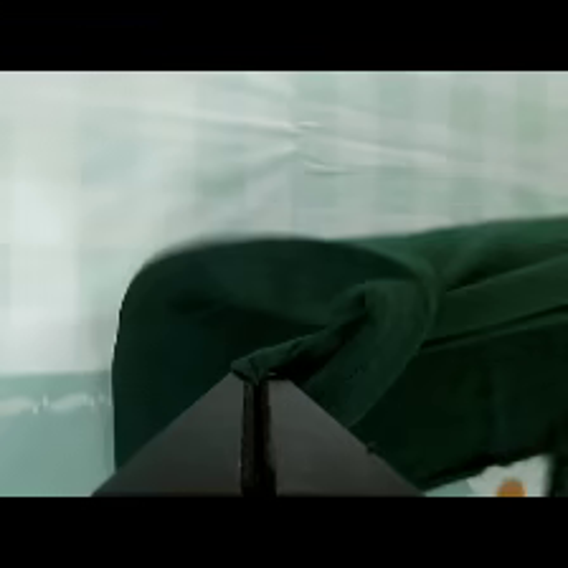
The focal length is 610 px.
**Checking: how far is the surface at (x=133, y=112) from my camera right now? Tell me briefly.**
It's 0.404 metres away.

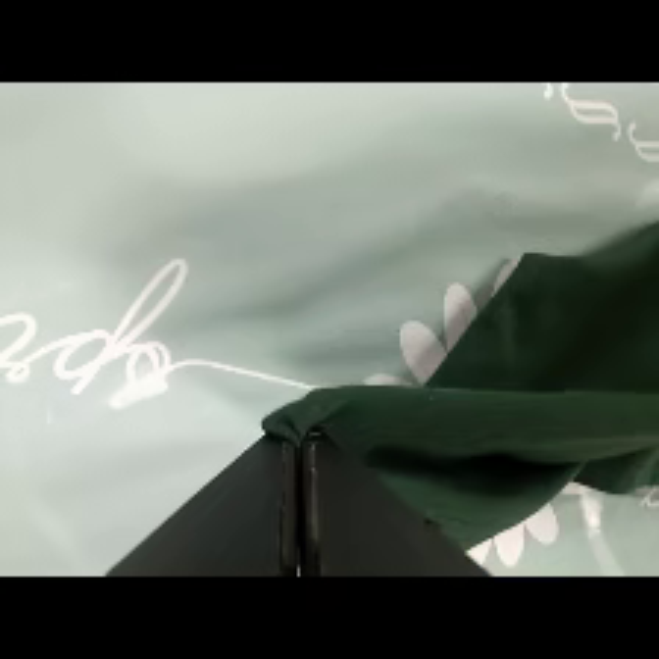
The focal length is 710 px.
**Checking: how far is the surface at (x=507, y=216) from my camera right now? Tell me briefly.**
It's 0.236 metres away.

